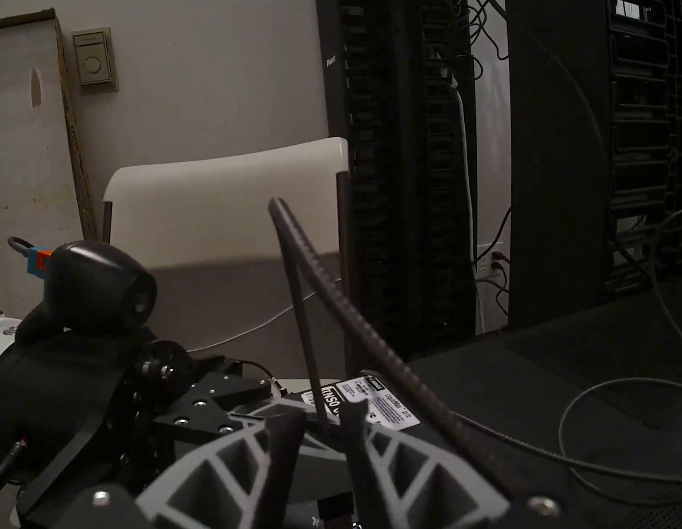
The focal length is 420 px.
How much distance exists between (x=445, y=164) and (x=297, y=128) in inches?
15.12

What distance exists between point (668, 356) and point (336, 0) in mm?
947

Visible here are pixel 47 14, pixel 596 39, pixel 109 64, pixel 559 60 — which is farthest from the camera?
pixel 109 64

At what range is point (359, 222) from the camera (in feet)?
3.447

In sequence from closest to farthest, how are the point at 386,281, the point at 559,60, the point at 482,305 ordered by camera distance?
the point at 559,60 < the point at 386,281 < the point at 482,305

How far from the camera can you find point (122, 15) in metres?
0.865

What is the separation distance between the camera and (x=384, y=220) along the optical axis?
1.068 m

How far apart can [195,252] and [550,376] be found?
2.142 ft

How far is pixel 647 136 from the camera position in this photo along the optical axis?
1.398ft

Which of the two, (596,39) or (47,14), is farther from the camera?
(47,14)

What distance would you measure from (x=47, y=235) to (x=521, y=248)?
33.29 inches

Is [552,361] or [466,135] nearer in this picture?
[552,361]

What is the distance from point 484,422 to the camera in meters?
0.245

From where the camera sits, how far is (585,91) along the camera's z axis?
0.405m

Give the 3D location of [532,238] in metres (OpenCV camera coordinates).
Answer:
(0.232, -0.034, 0.506)

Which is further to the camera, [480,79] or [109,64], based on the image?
[480,79]

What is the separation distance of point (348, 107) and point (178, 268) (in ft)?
1.750

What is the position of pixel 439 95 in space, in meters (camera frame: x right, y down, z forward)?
(0.245, -0.423, 1.053)

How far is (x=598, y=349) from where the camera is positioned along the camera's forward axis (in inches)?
12.62

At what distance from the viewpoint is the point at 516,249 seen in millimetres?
535

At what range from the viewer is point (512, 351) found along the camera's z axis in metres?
0.330

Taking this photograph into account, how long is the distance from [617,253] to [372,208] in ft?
2.160

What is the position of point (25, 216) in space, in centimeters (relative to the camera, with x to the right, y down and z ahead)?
(-62.1, -10.6, 75.3)
